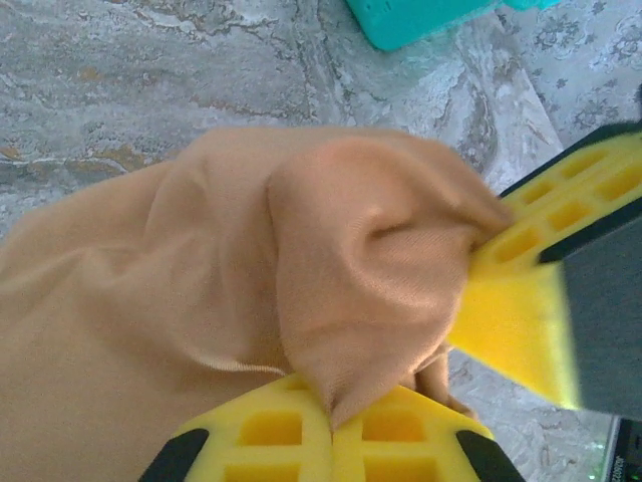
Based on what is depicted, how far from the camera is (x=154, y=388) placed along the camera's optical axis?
135 mm

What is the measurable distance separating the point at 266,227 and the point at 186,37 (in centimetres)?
15.9

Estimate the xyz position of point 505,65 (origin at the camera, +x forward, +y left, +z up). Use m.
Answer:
(0.442, -0.203, 0.199)

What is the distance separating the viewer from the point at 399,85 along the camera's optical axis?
0.31 meters

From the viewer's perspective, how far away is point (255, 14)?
23.5 centimetres

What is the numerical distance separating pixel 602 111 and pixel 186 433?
60.8 cm

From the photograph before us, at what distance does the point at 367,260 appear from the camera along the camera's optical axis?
0.08 meters

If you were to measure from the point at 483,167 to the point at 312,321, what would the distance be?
1.065 feet

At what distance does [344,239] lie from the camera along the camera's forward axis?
0.248 ft

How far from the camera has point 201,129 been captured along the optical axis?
19.6cm

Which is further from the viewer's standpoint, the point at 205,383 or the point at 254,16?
the point at 254,16

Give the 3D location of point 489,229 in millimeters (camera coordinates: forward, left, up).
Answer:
(95, -39, 3)

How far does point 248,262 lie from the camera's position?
10.2 centimetres

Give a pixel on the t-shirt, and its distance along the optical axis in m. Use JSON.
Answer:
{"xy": [301, 261], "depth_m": 0.081}

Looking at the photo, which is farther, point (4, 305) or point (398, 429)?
point (4, 305)

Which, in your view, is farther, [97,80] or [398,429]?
[97,80]

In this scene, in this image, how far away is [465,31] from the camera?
0.41 meters

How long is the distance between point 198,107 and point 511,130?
0.34 meters
